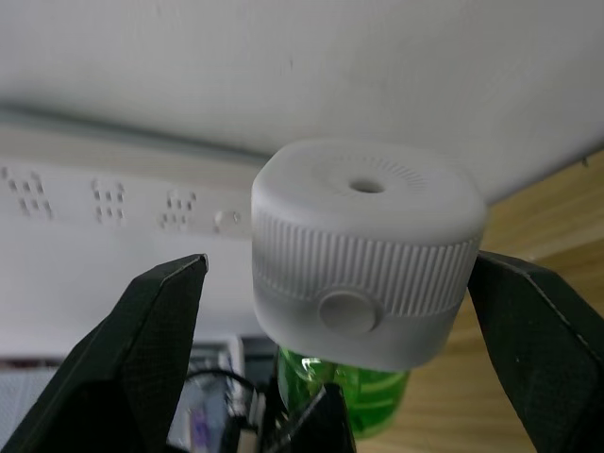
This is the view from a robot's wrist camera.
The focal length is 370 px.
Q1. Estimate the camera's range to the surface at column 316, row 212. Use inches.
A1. 3.0 inches.

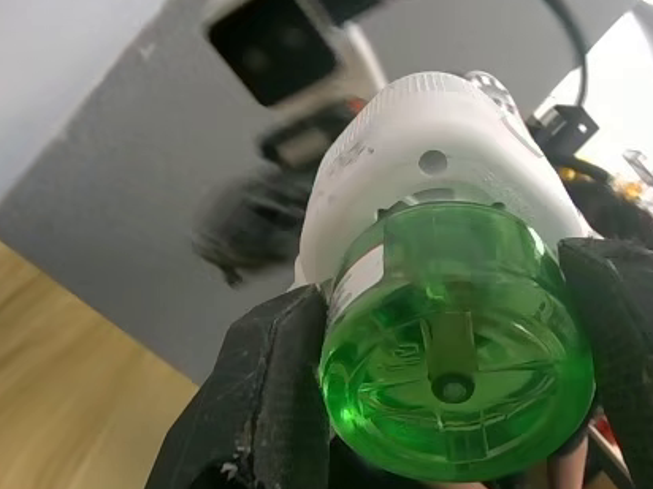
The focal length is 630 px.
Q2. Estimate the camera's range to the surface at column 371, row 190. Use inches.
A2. 4.8 inches.

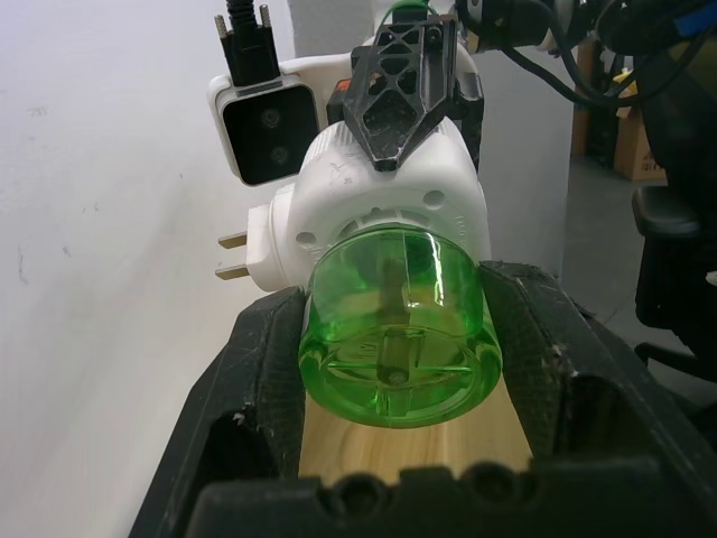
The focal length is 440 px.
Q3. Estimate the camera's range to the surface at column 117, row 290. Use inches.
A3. 10.8 inches.

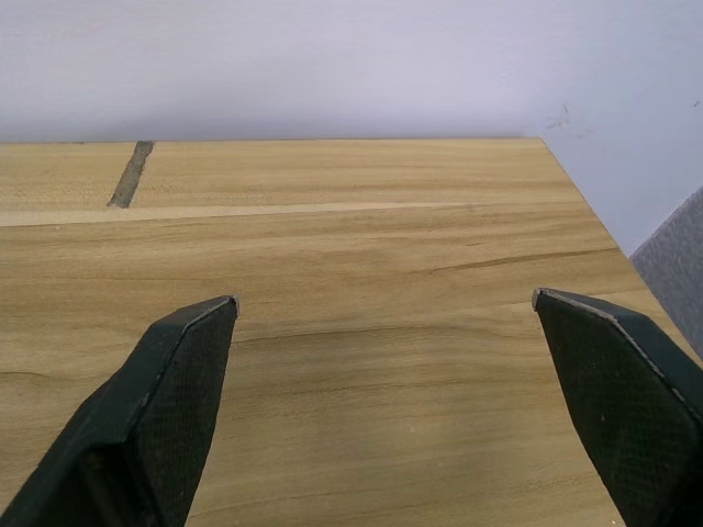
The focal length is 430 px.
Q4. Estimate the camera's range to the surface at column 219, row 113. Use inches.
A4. 7.4 inches.

